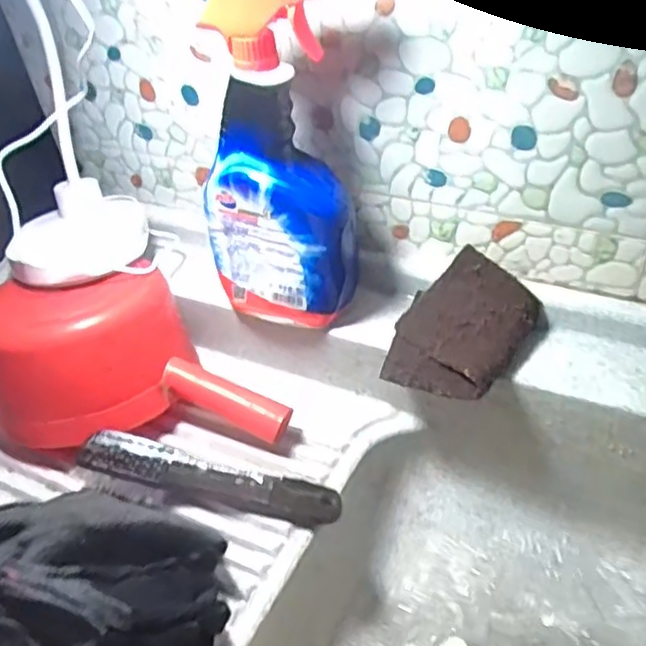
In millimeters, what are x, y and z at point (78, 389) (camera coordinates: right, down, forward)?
(-193, 52, 523)

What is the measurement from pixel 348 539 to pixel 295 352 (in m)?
0.170

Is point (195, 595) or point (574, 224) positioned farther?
point (574, 224)

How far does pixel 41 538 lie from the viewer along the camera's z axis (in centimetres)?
40.5

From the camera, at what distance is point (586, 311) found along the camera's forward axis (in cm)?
51.5

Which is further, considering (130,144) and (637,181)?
(130,144)

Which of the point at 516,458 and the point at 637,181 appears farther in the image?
the point at 516,458

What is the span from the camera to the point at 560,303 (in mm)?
523

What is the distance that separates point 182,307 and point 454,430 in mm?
273

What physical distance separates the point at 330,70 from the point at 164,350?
0.267m

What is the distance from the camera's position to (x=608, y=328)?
0.521 m

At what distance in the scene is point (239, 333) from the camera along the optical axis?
2.018 feet

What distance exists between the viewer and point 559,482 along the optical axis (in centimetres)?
54.6

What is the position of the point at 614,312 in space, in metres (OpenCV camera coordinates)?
(0.228, -0.008, 0.506)

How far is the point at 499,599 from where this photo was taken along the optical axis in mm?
550

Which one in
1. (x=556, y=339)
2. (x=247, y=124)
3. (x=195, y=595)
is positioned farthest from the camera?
(x=556, y=339)

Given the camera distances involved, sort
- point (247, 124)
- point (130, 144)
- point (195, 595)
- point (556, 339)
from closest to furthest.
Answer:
1. point (195, 595)
2. point (247, 124)
3. point (556, 339)
4. point (130, 144)

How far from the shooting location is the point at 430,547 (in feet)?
1.895

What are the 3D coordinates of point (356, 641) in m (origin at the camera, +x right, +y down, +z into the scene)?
(0.027, 0.257, 0.527)

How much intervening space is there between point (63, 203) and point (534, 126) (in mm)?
437

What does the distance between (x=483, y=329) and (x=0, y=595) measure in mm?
367

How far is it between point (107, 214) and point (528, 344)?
43.1cm

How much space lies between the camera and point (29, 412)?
1.729 ft
